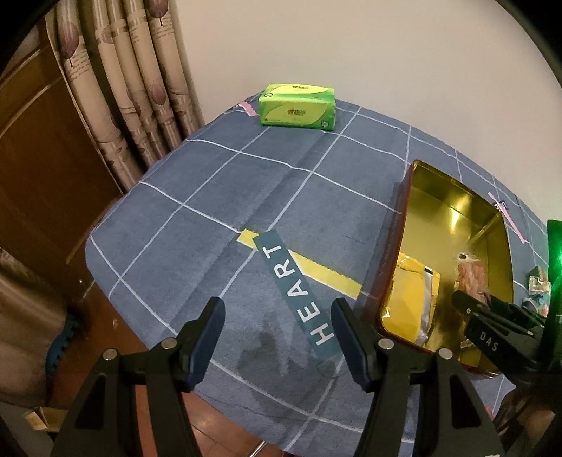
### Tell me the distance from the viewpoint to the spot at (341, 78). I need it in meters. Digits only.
0.382

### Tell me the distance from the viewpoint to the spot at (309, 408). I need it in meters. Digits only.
0.141

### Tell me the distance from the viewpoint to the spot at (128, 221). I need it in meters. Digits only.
0.252

